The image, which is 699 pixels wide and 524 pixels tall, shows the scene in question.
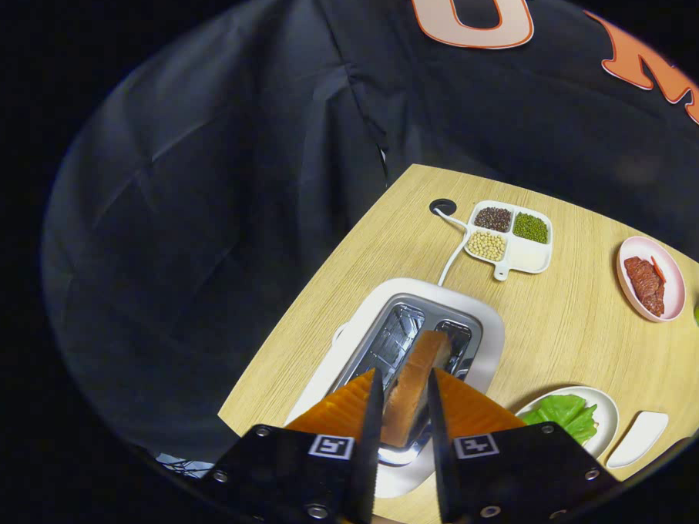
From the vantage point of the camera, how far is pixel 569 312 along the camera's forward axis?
0.27 meters

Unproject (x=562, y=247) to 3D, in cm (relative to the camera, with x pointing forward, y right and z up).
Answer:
(33.6, 37.8, 3.5)

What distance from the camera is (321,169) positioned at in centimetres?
78.8

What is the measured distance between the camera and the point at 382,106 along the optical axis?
67.7 centimetres

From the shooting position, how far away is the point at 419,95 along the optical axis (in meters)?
0.59

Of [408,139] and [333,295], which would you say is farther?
[408,139]

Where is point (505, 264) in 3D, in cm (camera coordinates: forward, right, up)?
(33.9, 23.9, -0.3)

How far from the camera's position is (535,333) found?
10.73 inches

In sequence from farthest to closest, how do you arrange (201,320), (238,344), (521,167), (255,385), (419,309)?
1. (238,344)
2. (201,320)
3. (521,167)
4. (255,385)
5. (419,309)

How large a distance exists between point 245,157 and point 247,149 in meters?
0.03

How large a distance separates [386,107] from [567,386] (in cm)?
93.3

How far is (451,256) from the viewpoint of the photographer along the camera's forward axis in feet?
1.29

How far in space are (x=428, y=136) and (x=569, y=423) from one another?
35.49 inches

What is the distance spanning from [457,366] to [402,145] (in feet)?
2.82

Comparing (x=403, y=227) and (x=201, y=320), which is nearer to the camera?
(x=403, y=227)

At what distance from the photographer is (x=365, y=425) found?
0.08 metres

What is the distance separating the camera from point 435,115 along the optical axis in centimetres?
61.6
